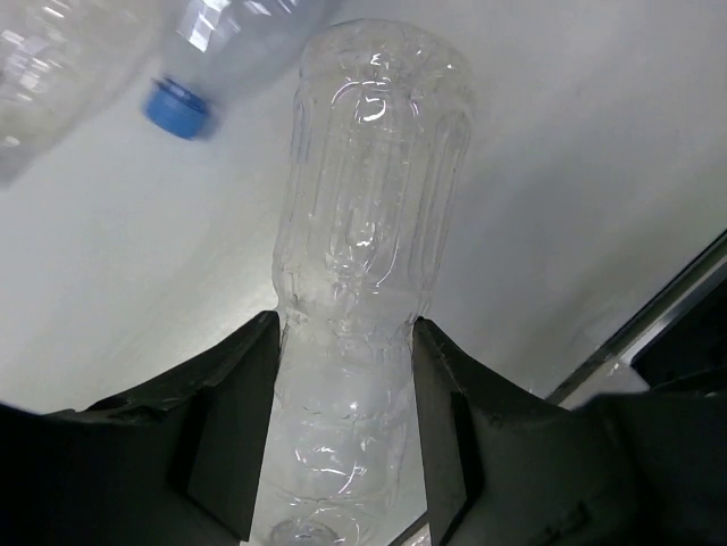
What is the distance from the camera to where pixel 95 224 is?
0.927ft

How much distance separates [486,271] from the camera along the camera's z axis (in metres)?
0.273

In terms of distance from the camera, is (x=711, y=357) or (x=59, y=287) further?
(x=59, y=287)

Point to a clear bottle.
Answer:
(369,193)

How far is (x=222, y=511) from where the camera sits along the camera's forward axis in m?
0.090

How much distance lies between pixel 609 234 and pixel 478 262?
0.266 feet

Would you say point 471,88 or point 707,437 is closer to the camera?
point 707,437

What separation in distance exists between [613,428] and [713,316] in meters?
0.293

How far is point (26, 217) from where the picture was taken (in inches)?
11.19

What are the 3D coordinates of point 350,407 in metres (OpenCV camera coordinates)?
(-0.008, 0.079, 0.269)

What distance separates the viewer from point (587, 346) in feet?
0.894

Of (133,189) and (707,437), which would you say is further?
(133,189)

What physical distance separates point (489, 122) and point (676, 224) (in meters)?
0.130

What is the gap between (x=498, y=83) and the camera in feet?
0.886

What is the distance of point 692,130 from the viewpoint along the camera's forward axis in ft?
0.873

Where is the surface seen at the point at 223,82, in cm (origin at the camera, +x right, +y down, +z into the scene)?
(-8.7, -12.1, 27.6)

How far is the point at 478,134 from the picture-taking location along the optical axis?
0.271 m

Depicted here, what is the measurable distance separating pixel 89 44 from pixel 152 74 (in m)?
0.045
